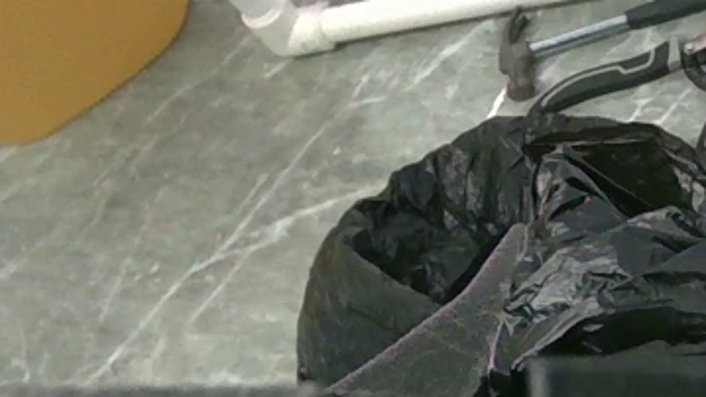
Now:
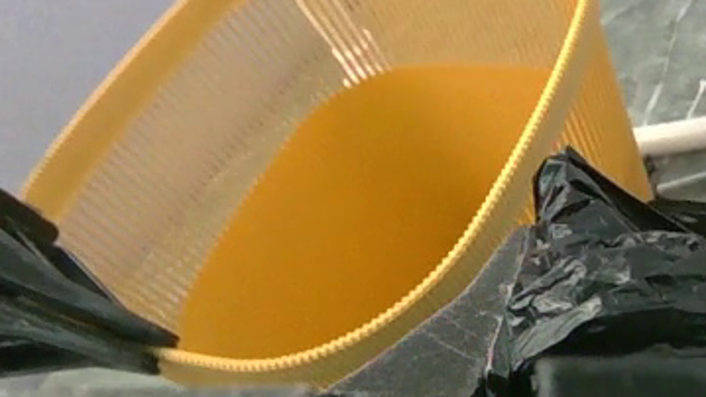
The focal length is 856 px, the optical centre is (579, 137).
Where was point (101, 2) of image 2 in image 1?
out of view
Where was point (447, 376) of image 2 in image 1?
on the gripper
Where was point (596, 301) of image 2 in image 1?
on the gripper
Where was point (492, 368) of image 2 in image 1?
on the gripper
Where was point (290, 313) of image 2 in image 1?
hidden
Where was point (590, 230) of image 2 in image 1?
on the gripper
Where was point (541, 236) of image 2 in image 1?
on the gripper
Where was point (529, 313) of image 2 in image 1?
on the gripper
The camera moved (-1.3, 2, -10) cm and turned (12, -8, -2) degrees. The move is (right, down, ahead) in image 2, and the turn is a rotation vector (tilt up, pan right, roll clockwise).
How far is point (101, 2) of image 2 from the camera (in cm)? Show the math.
In image 1: out of view, so can't triangulate
Estimated depth ≈ 81.5 cm
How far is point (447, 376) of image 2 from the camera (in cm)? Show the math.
In image 1: it moves with the camera, so can't triangulate
Estimated depth ≈ 8.0 cm
